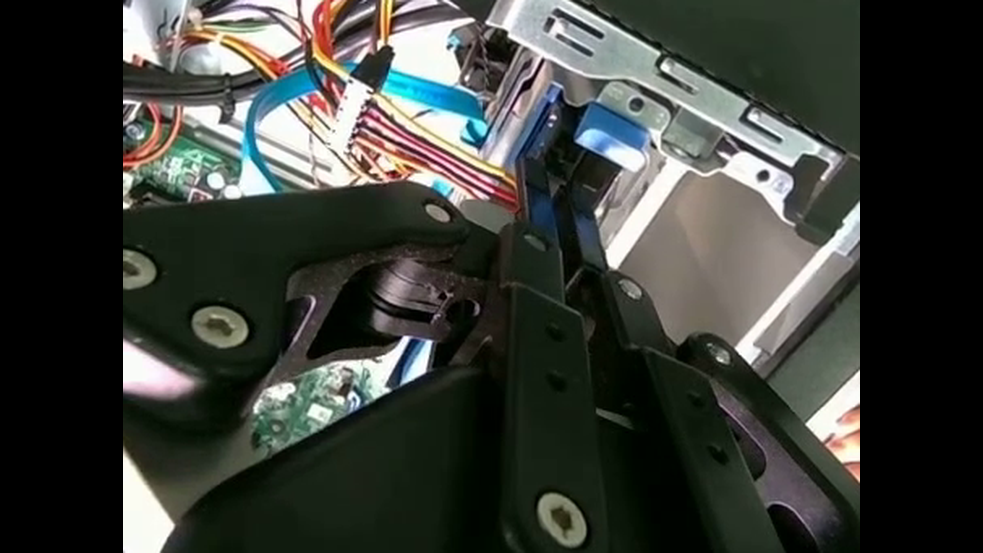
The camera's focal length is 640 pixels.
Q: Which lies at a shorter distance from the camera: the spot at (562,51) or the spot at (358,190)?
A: the spot at (358,190)
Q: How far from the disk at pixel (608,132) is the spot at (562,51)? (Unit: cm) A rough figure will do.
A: roughly 2 cm
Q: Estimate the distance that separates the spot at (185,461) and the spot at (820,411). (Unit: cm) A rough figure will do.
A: roughly 15 cm
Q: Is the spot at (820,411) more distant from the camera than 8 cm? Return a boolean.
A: true
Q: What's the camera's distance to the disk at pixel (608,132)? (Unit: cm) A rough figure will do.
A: roughly 14 cm
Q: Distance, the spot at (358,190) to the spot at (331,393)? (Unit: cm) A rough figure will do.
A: roughly 29 cm
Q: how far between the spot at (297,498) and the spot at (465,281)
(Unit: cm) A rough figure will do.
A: roughly 5 cm
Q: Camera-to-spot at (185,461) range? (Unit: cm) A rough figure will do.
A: roughly 7 cm
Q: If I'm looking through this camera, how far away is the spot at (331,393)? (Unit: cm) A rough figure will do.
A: roughly 38 cm
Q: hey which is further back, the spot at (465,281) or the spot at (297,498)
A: the spot at (465,281)
